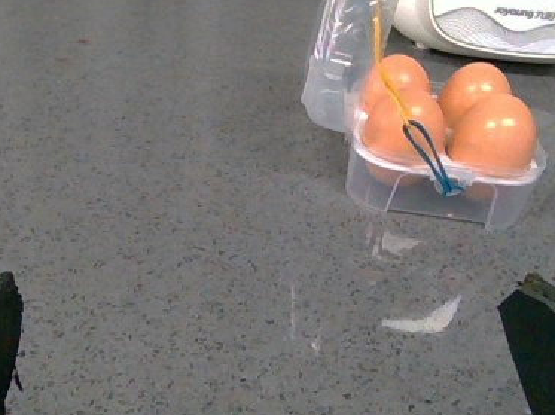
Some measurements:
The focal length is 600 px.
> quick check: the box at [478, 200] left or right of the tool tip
right
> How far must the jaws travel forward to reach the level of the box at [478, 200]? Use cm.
18.2
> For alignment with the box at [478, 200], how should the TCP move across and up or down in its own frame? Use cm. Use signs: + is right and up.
13.2, -9.8
